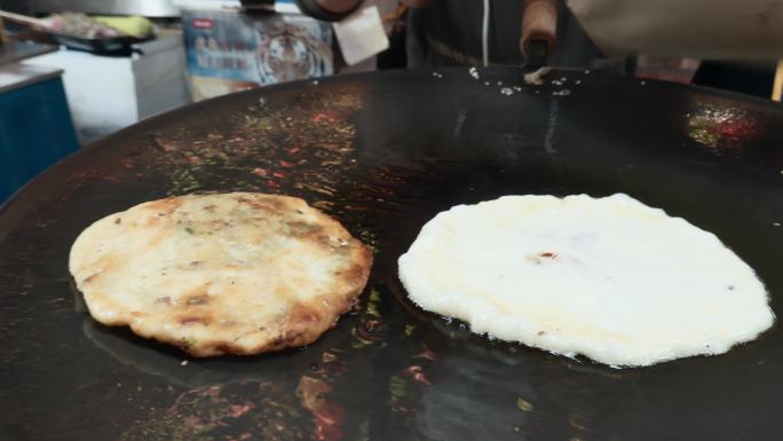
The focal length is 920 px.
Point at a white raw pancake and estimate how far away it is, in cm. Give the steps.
Position in the image: (585, 277)
Opposite edges: (406, 253), (767, 305)
Apparent span = sqrt((767 - 406)^2 + (305 - 253)^2) = 365 px
True span ≈ 22.4 cm
Depth = focal length * true span / apparent span = 920 * 22.4 / 365 = 56.5 cm
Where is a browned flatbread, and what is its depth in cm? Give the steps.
Position in the image: (221, 270)
Opposite edges: (70, 268), (368, 275)
Apparent span = sqrt((368 - 70)^2 + (275 - 268)^2) = 298 px
True span ≈ 18.0 cm
Depth = focal length * true span / apparent span = 920 * 18.0 / 298 = 55.6 cm
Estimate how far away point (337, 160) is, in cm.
69.7
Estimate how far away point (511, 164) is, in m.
0.704
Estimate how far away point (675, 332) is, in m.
0.519
